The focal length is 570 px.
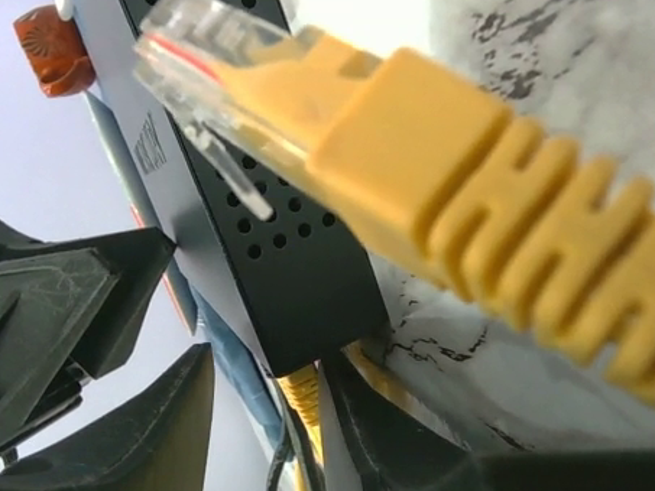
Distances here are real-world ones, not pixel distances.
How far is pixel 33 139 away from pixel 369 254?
27.08 inches

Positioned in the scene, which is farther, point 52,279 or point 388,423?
point 52,279

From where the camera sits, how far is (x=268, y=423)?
36.0cm

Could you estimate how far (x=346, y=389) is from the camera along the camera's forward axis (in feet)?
0.348

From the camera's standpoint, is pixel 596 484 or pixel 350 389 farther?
pixel 350 389

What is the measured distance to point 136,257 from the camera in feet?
0.692

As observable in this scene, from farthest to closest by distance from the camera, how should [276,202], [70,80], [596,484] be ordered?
[70,80] → [276,202] → [596,484]

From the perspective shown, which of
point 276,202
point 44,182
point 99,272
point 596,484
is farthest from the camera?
point 44,182

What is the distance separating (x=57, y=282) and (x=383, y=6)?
14.7 centimetres

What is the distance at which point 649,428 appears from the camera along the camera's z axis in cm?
5.7

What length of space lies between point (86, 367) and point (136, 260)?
0.182ft

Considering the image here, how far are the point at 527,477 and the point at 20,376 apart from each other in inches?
7.53

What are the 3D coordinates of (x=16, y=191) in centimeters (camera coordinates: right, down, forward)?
(-37.9, -6.7, 66.8)

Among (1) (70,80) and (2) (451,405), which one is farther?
(1) (70,80)

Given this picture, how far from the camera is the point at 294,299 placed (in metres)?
0.104

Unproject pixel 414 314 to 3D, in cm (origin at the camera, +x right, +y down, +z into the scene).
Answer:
(1.5, 1.2, 10.0)

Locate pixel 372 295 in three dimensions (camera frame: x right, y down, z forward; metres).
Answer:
(0.008, 0.010, 0.109)

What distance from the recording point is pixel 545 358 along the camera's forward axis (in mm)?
69

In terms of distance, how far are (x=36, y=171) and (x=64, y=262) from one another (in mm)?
578

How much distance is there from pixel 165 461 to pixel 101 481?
0.060ft

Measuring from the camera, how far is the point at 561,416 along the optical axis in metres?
0.071

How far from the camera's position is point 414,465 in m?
0.071

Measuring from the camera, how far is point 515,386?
0.257 ft
